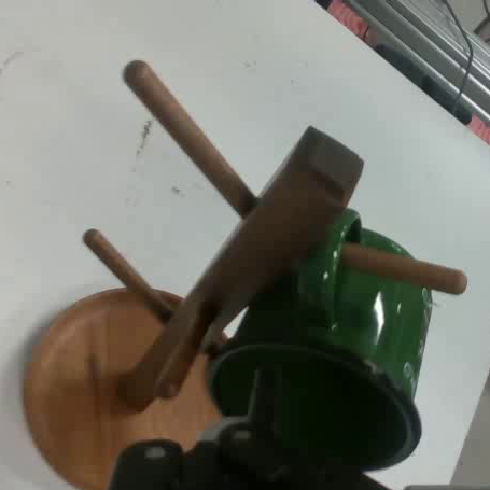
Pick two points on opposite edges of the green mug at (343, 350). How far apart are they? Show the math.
Physical span ≈ 7.2 cm
Edge pixels: (262, 293), (412, 398)
Span in pixels = √((412 - 262)² + (398 - 293)²) = 183 px
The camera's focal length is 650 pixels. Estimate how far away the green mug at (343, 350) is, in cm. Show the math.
Depth = focal length × physical span / span in pixels = 650 × 7.2 / 183 = 25.6 cm
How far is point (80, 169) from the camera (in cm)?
51.4
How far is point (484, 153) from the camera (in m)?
0.745
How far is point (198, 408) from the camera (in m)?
0.473
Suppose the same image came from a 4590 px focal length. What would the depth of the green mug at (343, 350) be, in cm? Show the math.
Depth = focal length × physical span / span in pixels = 4590 × 7.2 / 183 = 180.6 cm
